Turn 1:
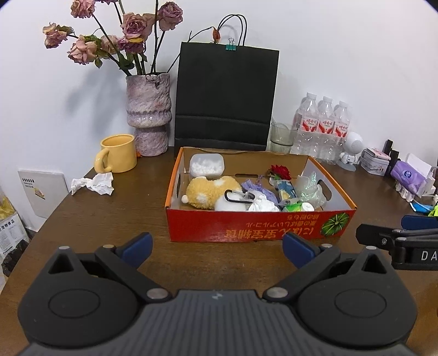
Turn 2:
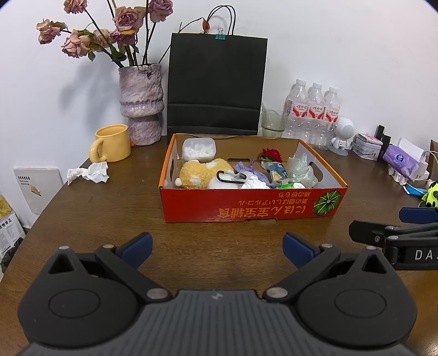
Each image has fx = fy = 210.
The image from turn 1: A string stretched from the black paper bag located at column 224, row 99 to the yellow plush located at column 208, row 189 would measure 26 centimetres.
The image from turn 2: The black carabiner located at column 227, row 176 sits 36 centimetres from the camera.
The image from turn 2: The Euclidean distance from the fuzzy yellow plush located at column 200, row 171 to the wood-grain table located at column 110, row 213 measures 19 centimetres.
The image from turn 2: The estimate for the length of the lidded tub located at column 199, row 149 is 7 centimetres.
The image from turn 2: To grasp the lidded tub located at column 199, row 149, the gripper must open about 5 centimetres.
